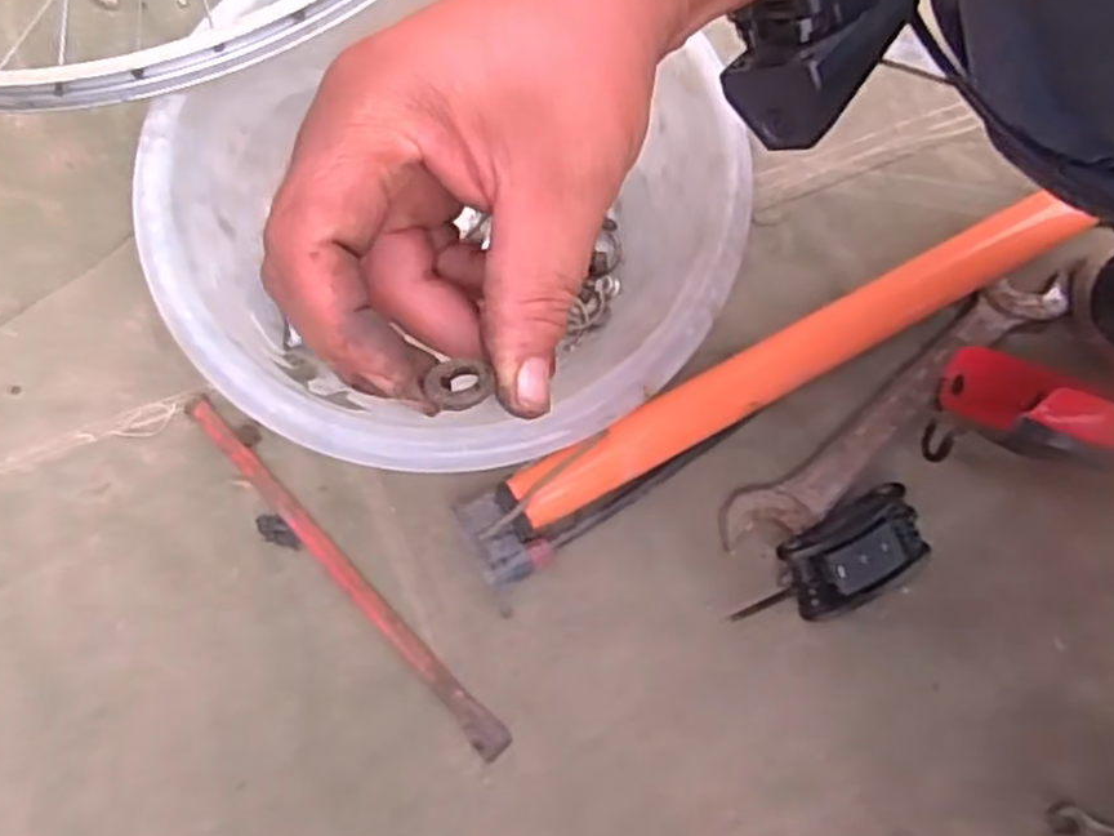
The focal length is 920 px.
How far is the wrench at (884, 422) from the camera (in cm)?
57.3
